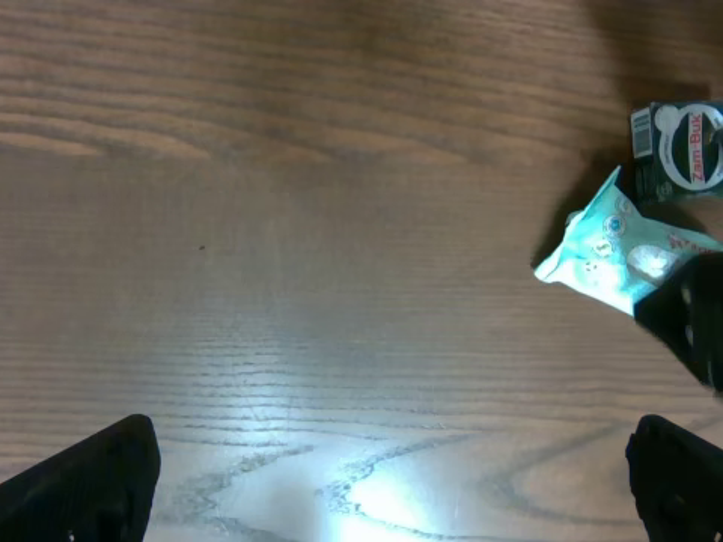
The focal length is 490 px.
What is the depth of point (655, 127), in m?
0.32
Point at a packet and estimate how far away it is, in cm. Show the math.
Position in the image: (684, 164)
Edges: (682, 102), (688, 197)
Size in the image = √((688 − 682)² + (197 − 102)²) = 95 px
Real size ≈ 6.2 cm
Depth = focal length × real size ÷ size in the image = 490 × 6.2 ÷ 95 = 32.0 cm
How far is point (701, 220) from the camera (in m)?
0.35
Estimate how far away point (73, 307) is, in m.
0.29
